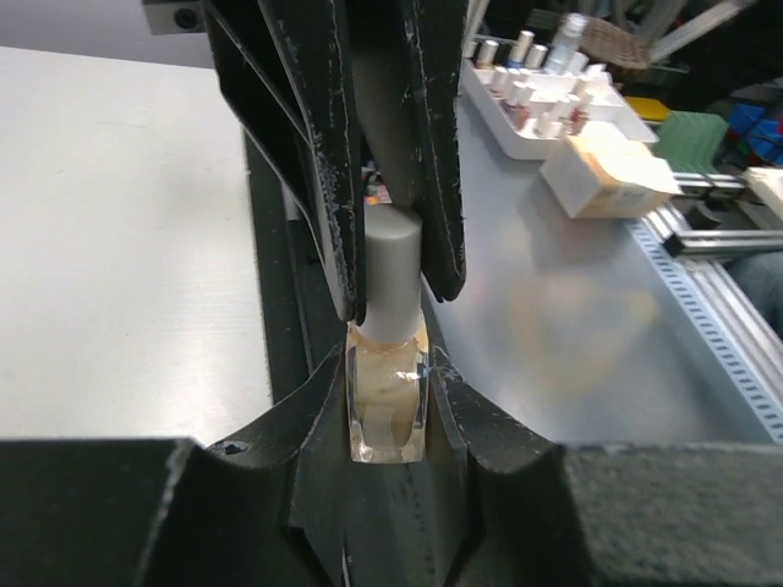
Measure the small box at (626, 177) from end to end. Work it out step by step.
Real size: about 16.4 cm
Edges: (543, 177), (672, 177)
Size in the image = 672 - 543 = 129 px
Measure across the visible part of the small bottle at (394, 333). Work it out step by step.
Real size: about 1.9 cm
Edges: (348, 333), (426, 333)
Size in the image = 426 - 348 = 78 px
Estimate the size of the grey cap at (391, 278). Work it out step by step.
Real size: about 3.2 cm
Edges: (388, 343), (395, 206)
Size in the image = sqrt((395 - 388)^2 + (343 - 206)^2) = 137 px
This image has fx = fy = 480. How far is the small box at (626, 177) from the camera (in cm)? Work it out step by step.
Distance = focal length * real size / size in the image = 480 * 16.4 / 129 = 61.0 cm
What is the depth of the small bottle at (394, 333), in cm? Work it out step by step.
Distance = focal length * real size / size in the image = 480 * 1.9 / 78 = 11.7 cm
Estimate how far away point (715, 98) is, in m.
2.709
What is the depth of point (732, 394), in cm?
52.7
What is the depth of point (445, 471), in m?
0.085
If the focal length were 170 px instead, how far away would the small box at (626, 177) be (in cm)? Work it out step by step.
Distance = focal length * real size / size in the image = 170 * 16.4 / 129 = 21.6 cm
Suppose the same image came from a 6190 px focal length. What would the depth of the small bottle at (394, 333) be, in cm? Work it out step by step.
Distance = focal length * real size / size in the image = 6190 * 1.9 / 78 = 150.8 cm
